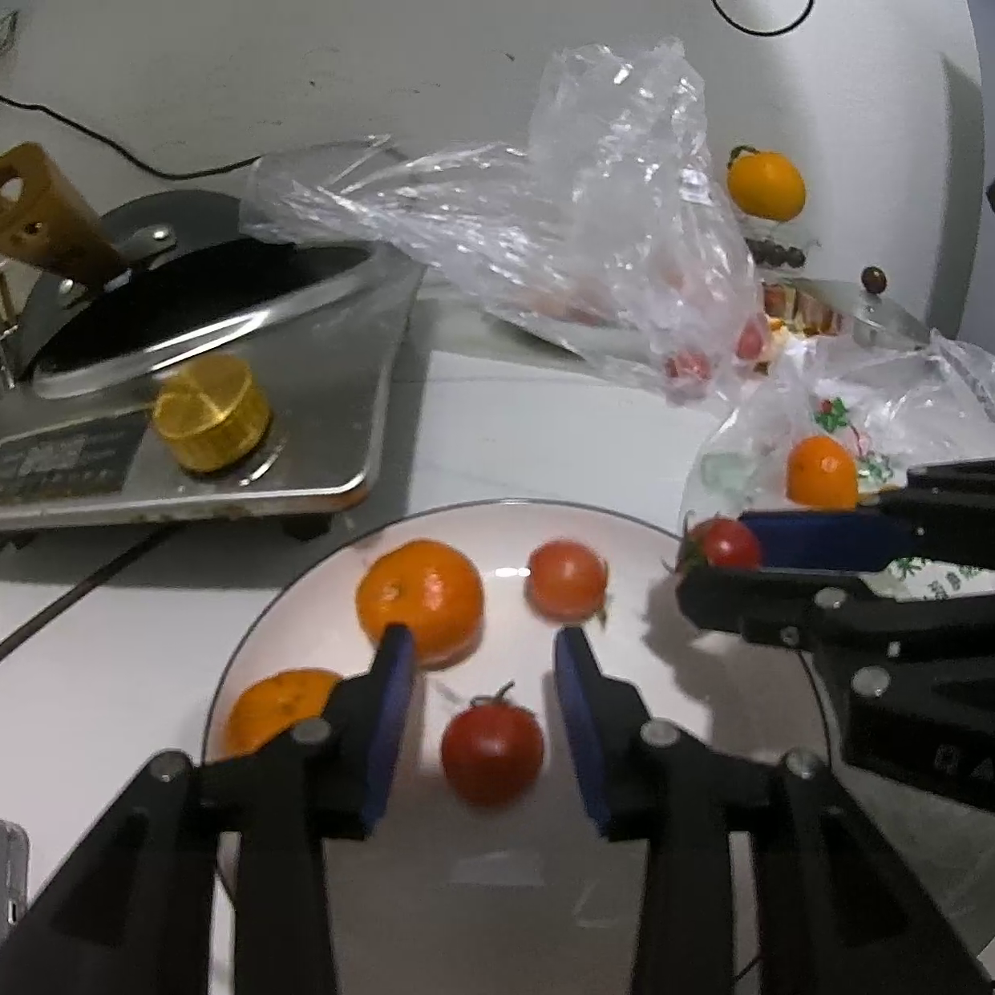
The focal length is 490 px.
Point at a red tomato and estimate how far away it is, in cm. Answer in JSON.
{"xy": [564, 573], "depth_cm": 15.4}
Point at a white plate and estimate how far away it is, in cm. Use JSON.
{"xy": [480, 928], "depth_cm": 9.3}
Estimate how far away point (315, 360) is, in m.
0.184
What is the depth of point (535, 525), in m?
0.179
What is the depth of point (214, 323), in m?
0.203
